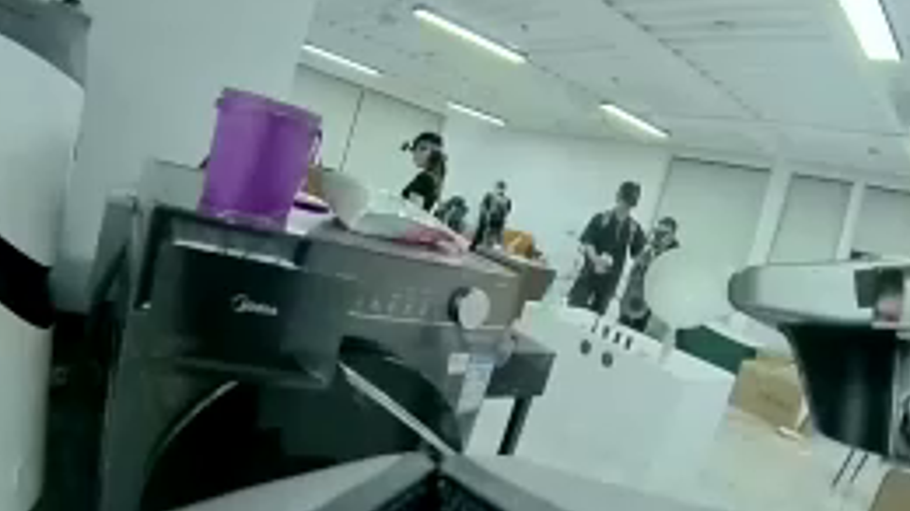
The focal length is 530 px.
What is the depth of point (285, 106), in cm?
72.2
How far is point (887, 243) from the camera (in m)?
4.379
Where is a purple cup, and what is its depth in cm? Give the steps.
Position in the image: (264, 148)
Edge pixels: (211, 149), (306, 171)
Size in pixels = sqrt((306 - 211)**2 + (171 - 149)**2) = 98 px
Real size ~ 14.2 cm
Depth = focal length * real size / size in pixels = 530 * 14.2 / 98 = 76.8 cm
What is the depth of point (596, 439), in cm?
303.5
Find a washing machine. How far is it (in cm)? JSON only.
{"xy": [295, 344], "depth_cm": 52.6}
